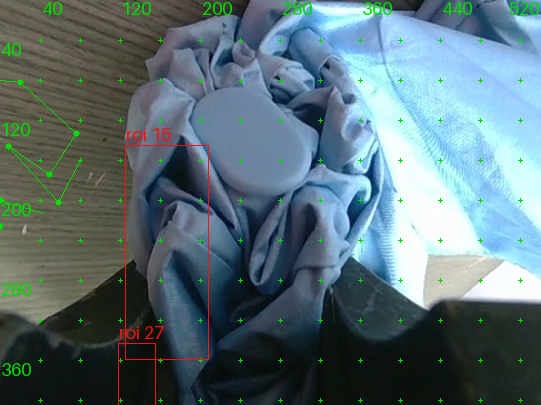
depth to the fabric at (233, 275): 3.6 inches
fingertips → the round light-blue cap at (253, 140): 2.3 inches
